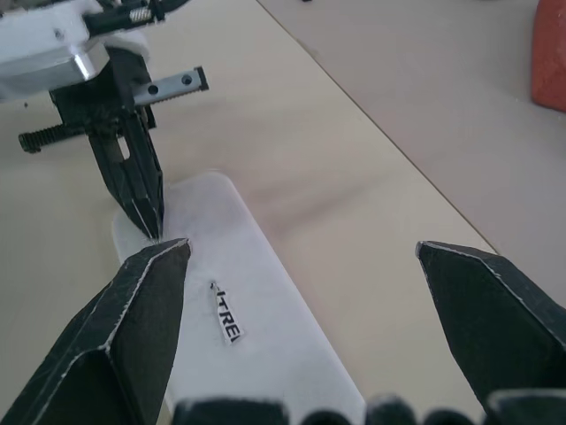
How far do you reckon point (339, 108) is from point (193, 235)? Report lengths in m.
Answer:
0.184
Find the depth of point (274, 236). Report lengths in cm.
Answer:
24.3
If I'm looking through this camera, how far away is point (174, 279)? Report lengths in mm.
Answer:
86
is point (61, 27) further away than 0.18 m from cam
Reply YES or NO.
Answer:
NO
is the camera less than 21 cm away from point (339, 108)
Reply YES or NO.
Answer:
NO
